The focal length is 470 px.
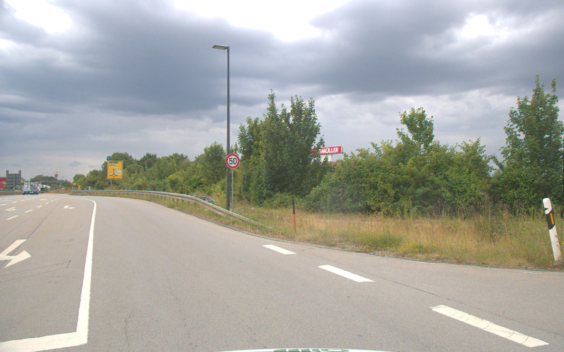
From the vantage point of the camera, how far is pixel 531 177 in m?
17.5

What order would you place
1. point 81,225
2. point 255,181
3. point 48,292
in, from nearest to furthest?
point 48,292
point 81,225
point 255,181

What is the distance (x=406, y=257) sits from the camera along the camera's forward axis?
9.02 m

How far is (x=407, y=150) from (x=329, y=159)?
632 centimetres

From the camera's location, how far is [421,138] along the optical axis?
20.4 m

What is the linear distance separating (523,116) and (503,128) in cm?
84

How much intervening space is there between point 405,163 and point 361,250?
35.9 feet

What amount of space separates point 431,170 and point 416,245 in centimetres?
1089

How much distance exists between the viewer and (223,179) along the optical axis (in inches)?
1649

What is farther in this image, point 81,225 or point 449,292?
point 81,225

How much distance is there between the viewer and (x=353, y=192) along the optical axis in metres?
20.1

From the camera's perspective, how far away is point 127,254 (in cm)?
1012

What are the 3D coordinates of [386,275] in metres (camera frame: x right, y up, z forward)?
(1.57, -1.53, 7.44)

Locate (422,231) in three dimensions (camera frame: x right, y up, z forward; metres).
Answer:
(3.35, -1.38, 11.73)

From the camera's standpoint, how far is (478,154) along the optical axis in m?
19.4

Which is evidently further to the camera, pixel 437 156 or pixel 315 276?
pixel 437 156

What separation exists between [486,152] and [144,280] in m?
15.2

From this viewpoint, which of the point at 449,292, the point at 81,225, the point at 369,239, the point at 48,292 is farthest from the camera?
the point at 81,225

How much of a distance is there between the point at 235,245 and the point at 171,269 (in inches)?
115

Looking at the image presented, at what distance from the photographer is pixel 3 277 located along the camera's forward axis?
8047 mm

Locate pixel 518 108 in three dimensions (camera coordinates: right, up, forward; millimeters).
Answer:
(9139, 2444, 18655)

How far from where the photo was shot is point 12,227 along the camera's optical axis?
1744 cm

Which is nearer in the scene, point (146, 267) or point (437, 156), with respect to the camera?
point (146, 267)
